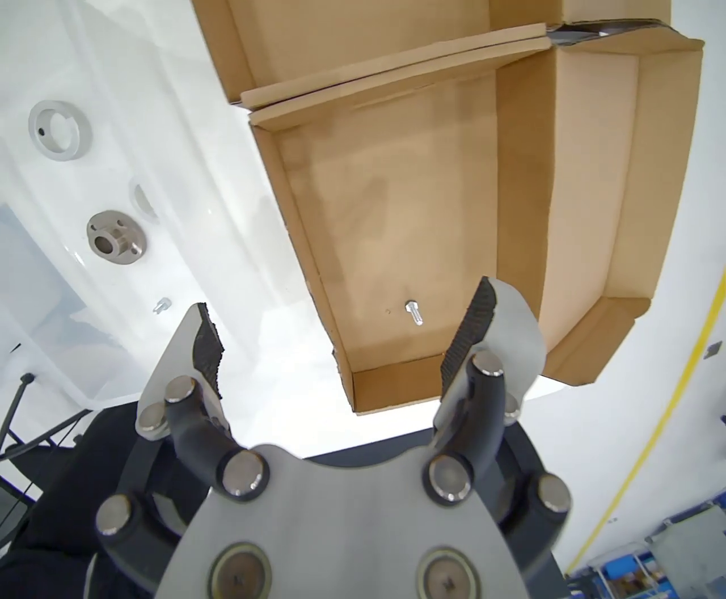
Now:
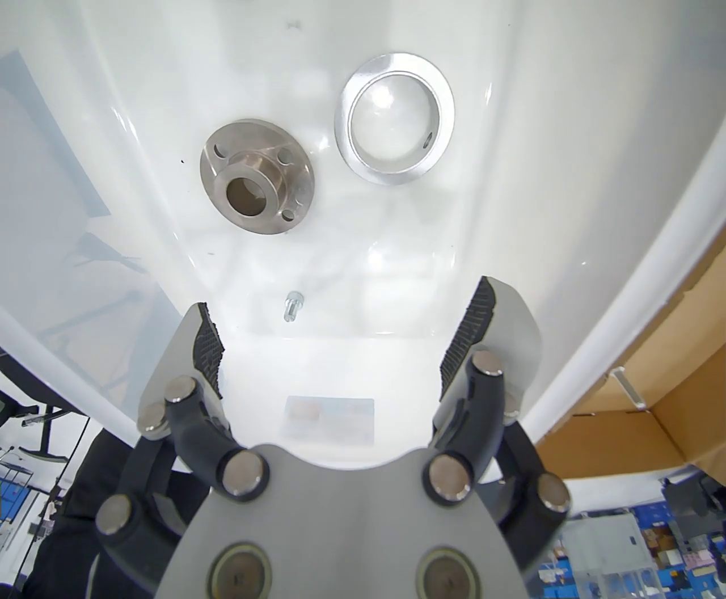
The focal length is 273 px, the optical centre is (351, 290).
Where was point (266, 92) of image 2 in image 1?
[106, 198]
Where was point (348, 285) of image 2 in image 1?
[192, 286]
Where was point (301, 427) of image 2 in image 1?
hidden
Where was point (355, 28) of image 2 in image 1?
[129, 164]
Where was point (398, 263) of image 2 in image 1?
[210, 264]
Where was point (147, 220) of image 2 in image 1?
[75, 274]
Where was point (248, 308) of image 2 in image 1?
[144, 318]
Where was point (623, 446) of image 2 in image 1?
hidden
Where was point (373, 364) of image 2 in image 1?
[244, 345]
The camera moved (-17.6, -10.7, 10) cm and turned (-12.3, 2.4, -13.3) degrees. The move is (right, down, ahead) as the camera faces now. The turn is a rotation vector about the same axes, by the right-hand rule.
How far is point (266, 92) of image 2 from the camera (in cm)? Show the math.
Same point in image 1: (106, 198)
Lens distortion: too large to triangulate
Depth by eye ~ 11.3 cm
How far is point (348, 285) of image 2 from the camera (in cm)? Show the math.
Same point in image 1: (192, 286)
Lens distortion: small
Corrected for the turn = (192, 286) rotated by (12.3, -2.4, 13.3) degrees = (182, 185)
Parallax in x = 182 - 348 = -166 px
Pixels from centre = 182 - 351 = -169 px
Depth = (focal length * move right - pixels from centre * move ahead) / parallax = (273 * (-17.6) - (-169) * 10) / (-166) = (-4804.8 - (-1690)) / (-166) = -3114.8 / (-166) = 18.8 cm
